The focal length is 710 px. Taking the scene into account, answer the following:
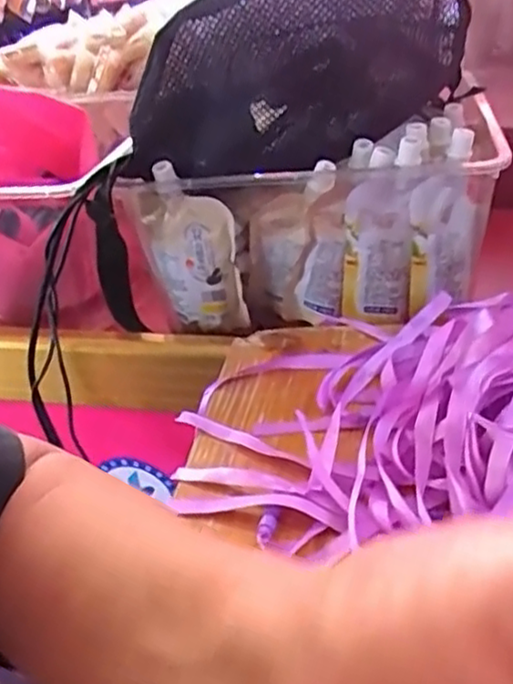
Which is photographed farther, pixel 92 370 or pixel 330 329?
pixel 92 370

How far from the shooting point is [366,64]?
57.5 centimetres

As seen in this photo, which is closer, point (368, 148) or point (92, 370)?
point (368, 148)

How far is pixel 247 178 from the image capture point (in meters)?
0.50

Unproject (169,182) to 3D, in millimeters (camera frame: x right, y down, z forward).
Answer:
(-64, -118, 523)

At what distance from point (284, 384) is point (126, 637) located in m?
0.28

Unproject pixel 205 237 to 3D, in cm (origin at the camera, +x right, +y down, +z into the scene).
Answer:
(-3.9, -8.1, 54.9)

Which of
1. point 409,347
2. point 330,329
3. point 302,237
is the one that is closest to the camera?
point 409,347

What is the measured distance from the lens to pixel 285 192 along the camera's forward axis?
0.52 metres

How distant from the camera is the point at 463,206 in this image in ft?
1.82

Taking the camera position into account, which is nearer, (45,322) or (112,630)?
(112,630)

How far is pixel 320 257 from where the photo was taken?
54.4 cm

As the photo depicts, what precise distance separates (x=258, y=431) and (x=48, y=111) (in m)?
0.40

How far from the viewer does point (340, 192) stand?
20.62 inches

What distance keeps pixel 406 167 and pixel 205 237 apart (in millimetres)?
160

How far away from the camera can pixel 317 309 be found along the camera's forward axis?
1.889ft

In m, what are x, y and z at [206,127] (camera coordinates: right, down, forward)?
(-0.039, -0.168, 0.550)

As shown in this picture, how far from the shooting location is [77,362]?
0.60m

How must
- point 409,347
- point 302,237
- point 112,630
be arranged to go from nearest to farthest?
point 112,630
point 409,347
point 302,237

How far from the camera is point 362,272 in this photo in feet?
1.80

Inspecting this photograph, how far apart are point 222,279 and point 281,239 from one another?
0.06 metres

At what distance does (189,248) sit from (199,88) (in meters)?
0.12

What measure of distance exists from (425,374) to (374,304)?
18.2cm
